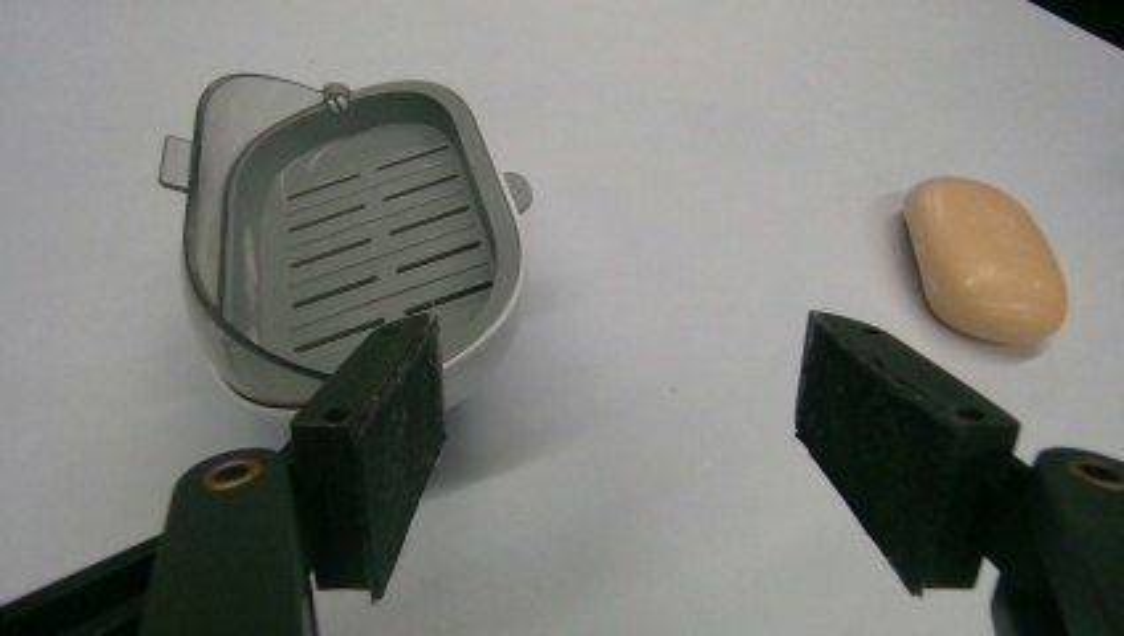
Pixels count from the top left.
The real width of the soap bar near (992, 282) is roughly 6 cm.
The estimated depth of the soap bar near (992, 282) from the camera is 22 cm.
